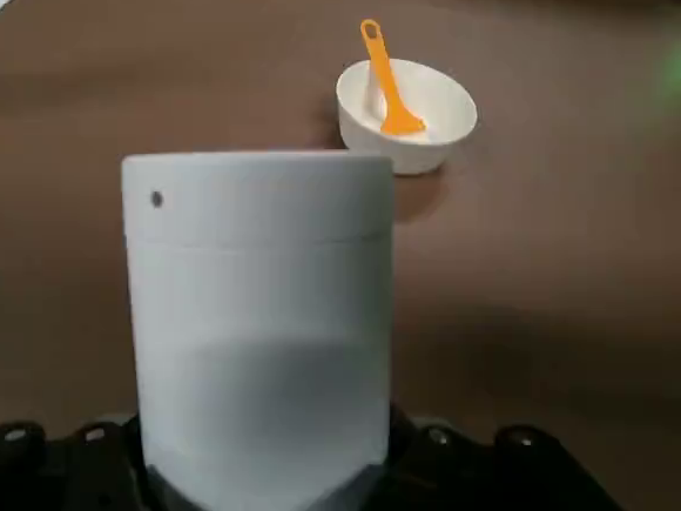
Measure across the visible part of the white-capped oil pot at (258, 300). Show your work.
True size ≈ 5.5 cm
Opposite edges: (133, 331), (390, 331)
Size in the image = 390 - 133 = 257 px
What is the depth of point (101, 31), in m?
0.473
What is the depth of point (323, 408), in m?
0.090
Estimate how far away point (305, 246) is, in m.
0.080
